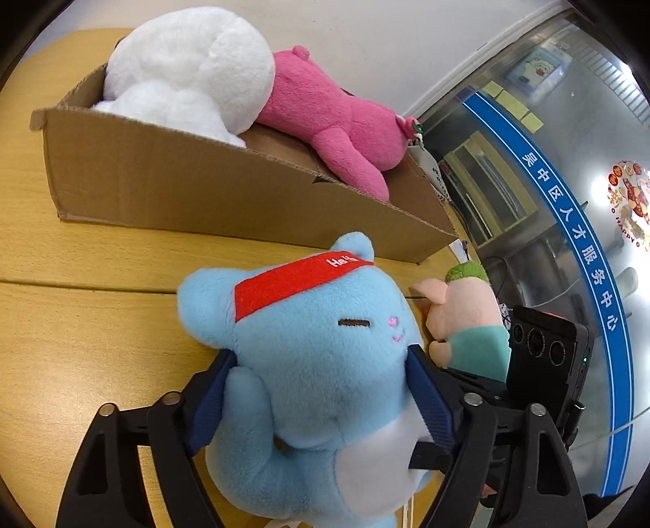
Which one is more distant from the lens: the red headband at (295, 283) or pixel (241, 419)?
The red headband at (295, 283) is more distant.
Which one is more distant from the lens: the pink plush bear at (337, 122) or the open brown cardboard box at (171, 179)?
The pink plush bear is more distant.
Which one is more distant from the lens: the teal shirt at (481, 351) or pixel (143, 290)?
The teal shirt at (481, 351) is more distant.
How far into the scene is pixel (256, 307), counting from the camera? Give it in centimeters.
Looks like 10.3 cm.
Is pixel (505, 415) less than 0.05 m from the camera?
no
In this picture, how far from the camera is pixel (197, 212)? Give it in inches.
I'd estimate 6.0 in.
